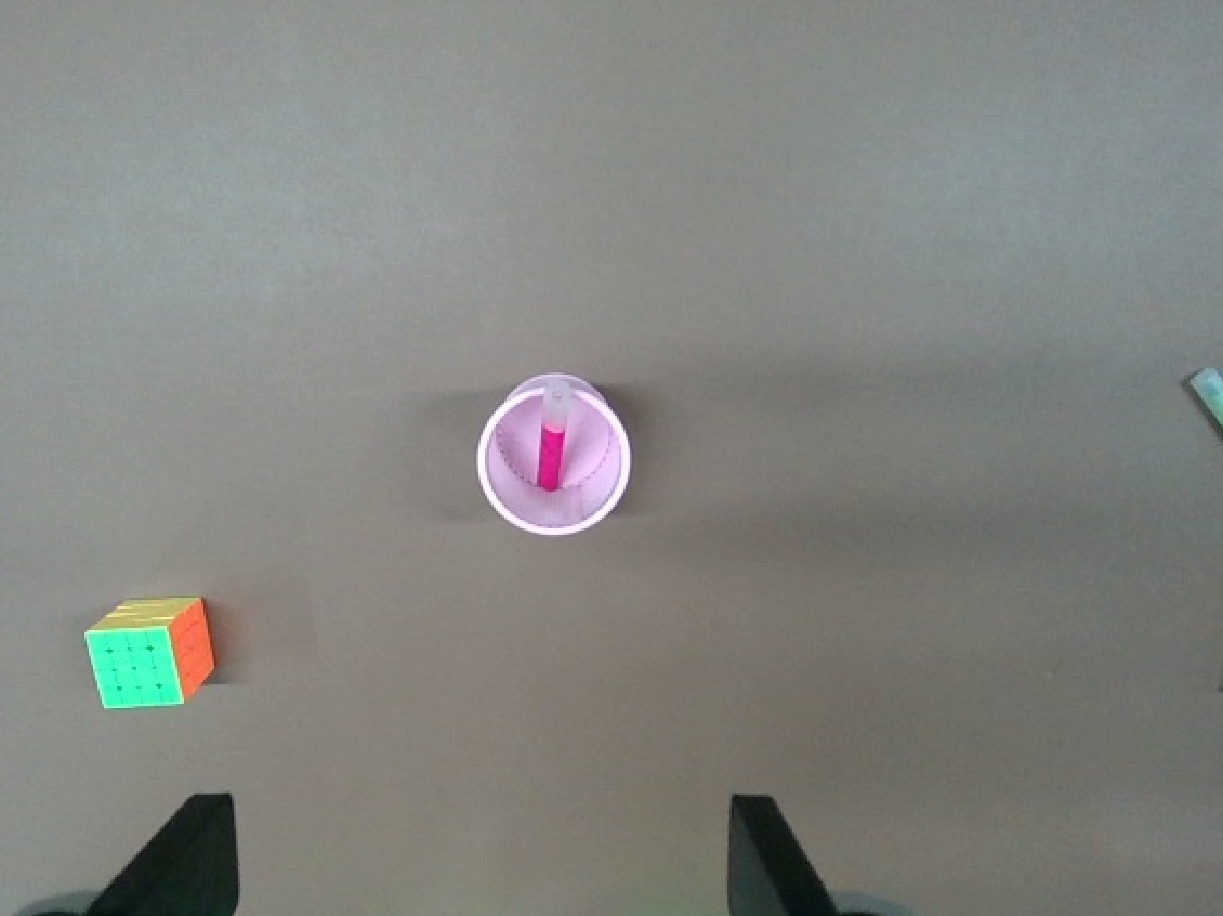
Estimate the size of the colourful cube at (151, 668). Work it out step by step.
Actual size: about 7.6 cm
Opposite edges: (146, 601), (154, 705)
Size in pixels = sqrt((154 - 146)^2 + (705 - 601)^2) = 104 px
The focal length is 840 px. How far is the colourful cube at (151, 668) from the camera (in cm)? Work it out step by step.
Distance = focal length * actual size / size in pixels = 840 * 7.6 / 104 = 61.4 cm
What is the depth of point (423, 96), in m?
0.530
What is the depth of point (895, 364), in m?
0.571
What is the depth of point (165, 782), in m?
0.678
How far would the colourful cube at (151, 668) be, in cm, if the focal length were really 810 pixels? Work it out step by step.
Distance = focal length * actual size / size in pixels = 810 * 7.6 / 104 = 59.2 cm
